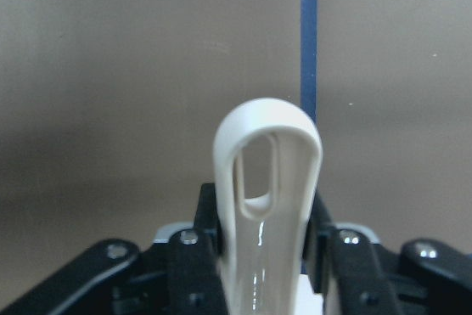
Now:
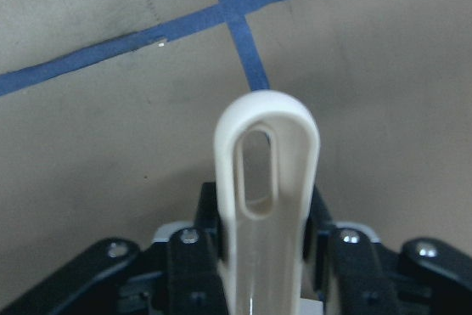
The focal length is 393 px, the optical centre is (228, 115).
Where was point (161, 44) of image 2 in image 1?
out of view
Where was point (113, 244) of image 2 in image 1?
on the gripper
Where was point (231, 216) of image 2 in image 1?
moved
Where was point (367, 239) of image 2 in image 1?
on the gripper
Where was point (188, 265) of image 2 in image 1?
on the gripper
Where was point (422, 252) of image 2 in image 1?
on the gripper
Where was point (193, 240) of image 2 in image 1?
on the gripper
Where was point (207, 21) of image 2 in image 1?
out of view
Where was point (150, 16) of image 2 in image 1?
out of view
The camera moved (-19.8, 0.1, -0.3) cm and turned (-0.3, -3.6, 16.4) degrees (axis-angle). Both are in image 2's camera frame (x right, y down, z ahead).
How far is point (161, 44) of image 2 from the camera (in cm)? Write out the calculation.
Match in image 1: out of view, so can't triangulate
Estimated depth ≈ 20.4 cm
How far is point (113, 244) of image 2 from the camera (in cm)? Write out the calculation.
Match in image 1: it moves with the camera, so can't triangulate
Estimated depth ≈ 10.3 cm
